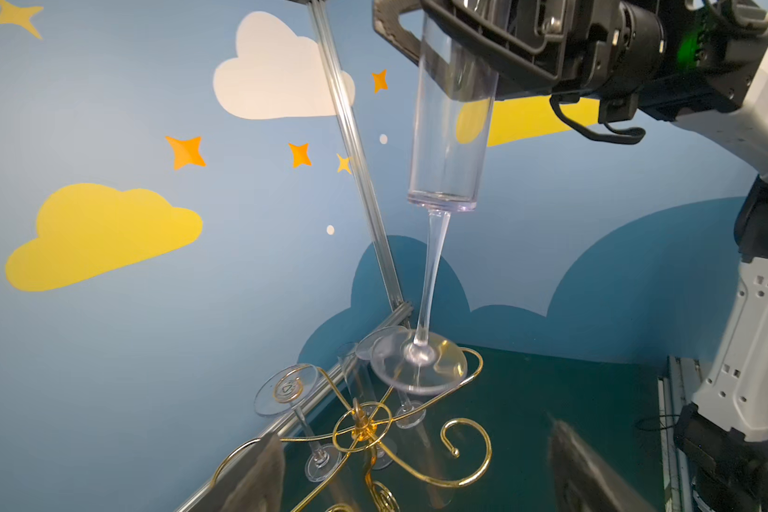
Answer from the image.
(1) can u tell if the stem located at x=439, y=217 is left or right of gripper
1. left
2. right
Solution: 2
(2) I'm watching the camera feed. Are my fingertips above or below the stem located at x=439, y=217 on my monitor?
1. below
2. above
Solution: 1
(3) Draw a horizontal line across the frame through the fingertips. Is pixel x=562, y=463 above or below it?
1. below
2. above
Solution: 1
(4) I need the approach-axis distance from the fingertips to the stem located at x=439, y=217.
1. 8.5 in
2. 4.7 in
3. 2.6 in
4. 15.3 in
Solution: 2
